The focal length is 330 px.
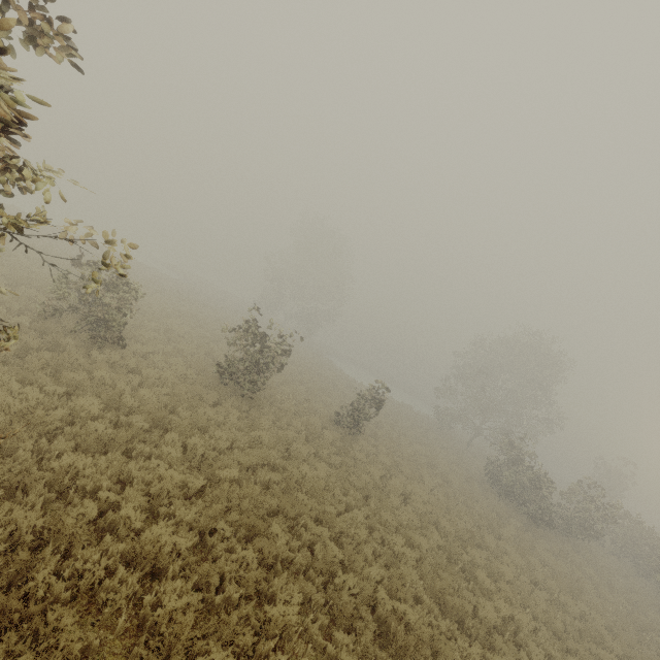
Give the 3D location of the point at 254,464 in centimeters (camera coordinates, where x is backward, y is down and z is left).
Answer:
(-1015, 414, 233)

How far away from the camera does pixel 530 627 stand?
9.26m

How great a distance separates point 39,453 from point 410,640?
26.5 ft

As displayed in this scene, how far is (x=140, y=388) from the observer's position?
11180 mm

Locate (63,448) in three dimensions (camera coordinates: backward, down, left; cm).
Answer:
(-673, 241, 544)

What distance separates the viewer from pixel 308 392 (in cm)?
2159

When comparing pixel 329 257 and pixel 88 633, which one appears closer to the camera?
pixel 88 633

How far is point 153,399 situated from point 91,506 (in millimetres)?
4835

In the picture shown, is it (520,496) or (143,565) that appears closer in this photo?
(143,565)

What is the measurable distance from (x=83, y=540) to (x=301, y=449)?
7.44 metres

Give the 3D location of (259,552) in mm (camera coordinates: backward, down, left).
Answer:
(-7035, 4738, 1506)

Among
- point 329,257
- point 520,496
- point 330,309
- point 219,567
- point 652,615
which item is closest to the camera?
point 219,567

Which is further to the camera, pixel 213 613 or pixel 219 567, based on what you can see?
pixel 219 567

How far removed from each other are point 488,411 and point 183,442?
34016 mm

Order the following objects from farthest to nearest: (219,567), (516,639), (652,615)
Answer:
(652,615) → (516,639) → (219,567)

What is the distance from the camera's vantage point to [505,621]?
944 cm

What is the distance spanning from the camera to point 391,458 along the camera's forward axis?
16.8m

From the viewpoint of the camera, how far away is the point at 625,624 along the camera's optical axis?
13234mm

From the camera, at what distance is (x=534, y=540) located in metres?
16.5

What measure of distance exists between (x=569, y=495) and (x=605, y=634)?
11.8 meters

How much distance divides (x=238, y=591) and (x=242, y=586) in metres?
0.24

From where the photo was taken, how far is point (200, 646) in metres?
4.69

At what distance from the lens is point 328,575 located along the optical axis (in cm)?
714
